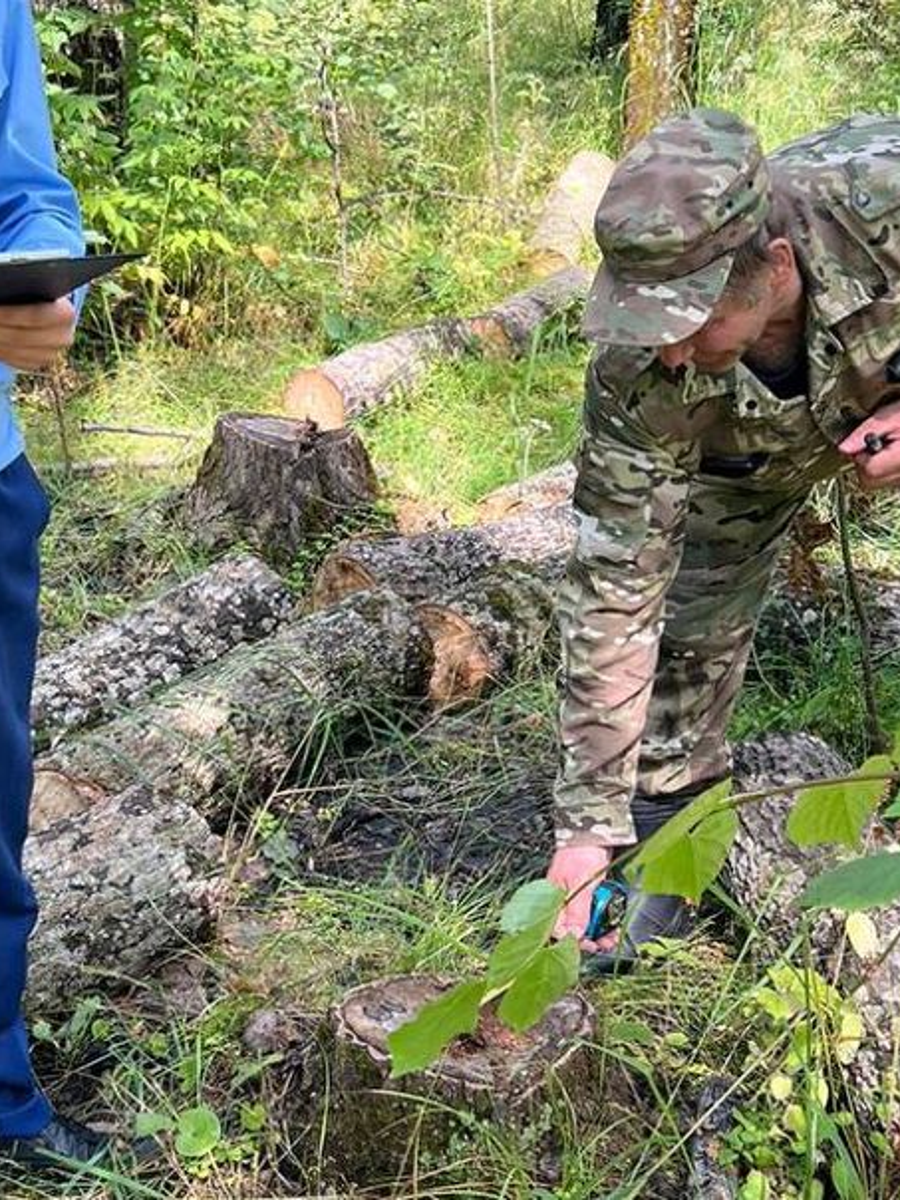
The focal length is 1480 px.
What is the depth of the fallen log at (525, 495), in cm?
491.4
